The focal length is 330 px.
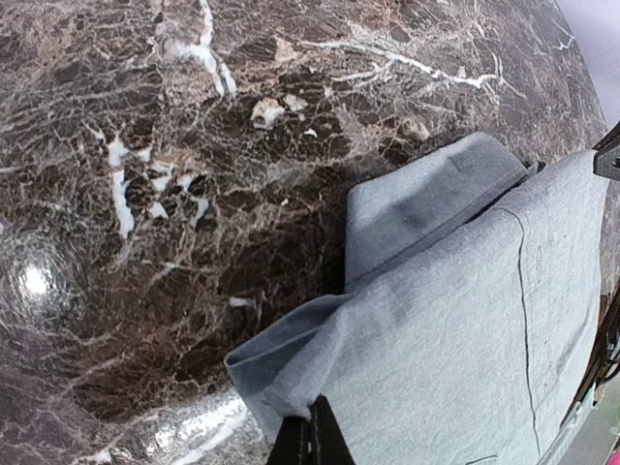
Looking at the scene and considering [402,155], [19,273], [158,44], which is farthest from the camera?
[402,155]

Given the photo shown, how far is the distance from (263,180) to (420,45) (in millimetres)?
146

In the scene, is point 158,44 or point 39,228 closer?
point 39,228

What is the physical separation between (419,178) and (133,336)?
0.503ft

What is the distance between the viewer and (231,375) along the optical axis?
12.1 cm

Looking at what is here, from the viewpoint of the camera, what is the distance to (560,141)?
0.877 ft

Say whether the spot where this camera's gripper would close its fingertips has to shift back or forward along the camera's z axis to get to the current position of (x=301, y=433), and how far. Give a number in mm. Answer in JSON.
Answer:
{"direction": "back", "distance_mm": 21}

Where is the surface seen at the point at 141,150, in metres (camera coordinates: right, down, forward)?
(-0.063, -0.033, 0.118)

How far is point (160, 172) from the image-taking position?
4.76 inches

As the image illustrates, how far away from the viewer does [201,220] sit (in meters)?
0.127

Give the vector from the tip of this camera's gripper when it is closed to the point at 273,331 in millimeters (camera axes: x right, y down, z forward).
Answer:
(-13, -16, 33)

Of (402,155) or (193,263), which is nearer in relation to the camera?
(193,263)

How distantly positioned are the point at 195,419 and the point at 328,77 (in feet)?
0.558

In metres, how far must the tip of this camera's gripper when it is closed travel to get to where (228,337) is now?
0.050

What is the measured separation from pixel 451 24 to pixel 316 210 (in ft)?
0.637

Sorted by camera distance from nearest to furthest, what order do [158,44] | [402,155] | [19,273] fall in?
[19,273]
[158,44]
[402,155]

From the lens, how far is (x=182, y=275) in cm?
12.3

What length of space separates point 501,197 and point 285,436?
0.602 feet

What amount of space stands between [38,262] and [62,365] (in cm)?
4.2

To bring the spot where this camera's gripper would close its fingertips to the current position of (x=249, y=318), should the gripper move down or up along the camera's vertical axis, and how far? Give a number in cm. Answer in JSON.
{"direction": "up", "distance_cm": 1.9}

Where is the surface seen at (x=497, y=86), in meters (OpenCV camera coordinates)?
(0.159, -0.119, 0.220)

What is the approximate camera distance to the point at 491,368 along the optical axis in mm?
151

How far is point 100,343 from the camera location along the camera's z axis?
108 millimetres

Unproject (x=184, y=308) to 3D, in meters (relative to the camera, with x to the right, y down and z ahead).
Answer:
(-0.046, 0.029, 0.122)

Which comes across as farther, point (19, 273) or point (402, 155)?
point (402, 155)

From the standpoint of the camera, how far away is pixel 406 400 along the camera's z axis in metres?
0.127

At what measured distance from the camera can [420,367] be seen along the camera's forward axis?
129mm
